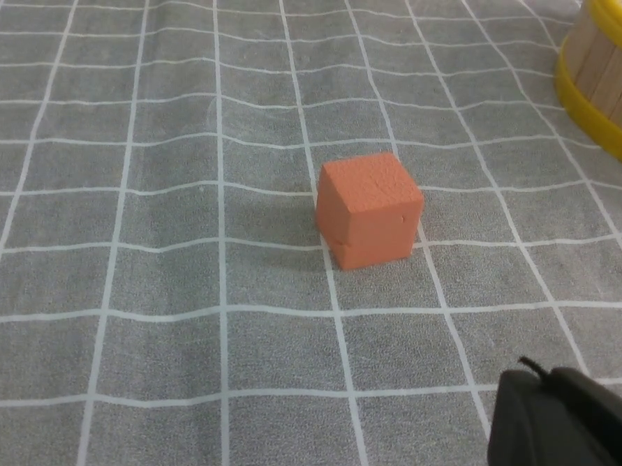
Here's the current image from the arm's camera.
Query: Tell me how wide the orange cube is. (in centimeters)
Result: 5.3
